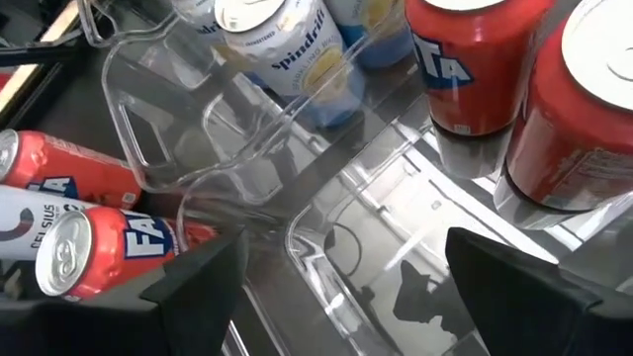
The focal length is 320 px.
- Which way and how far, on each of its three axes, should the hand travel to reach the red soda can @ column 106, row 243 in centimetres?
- 14.4 cm to the left, 5.2 cm down and 7.6 cm forward
